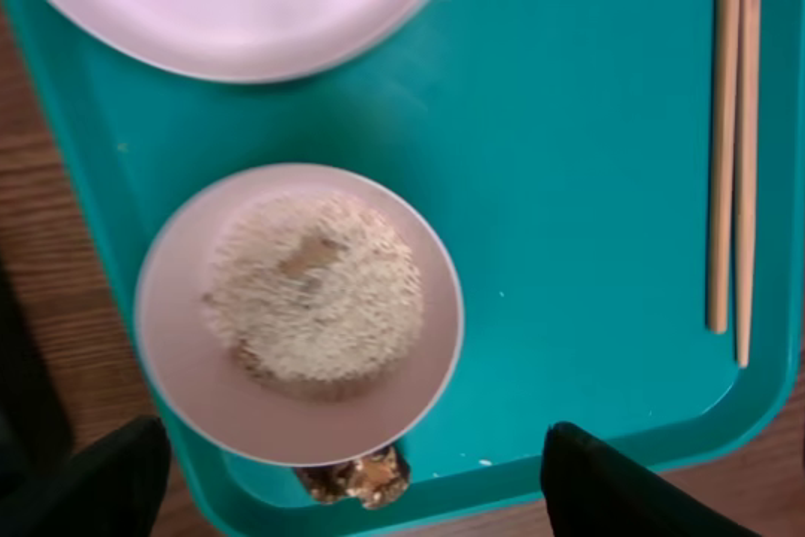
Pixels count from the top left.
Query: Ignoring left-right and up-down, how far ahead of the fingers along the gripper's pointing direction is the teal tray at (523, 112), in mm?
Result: about 144 mm
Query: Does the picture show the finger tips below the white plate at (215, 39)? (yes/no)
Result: yes
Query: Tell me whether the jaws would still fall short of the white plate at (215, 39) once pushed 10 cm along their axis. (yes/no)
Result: yes
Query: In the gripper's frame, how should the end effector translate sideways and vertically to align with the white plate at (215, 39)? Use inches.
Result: left 2.2 in, then up 2.8 in
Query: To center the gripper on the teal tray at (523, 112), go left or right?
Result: right
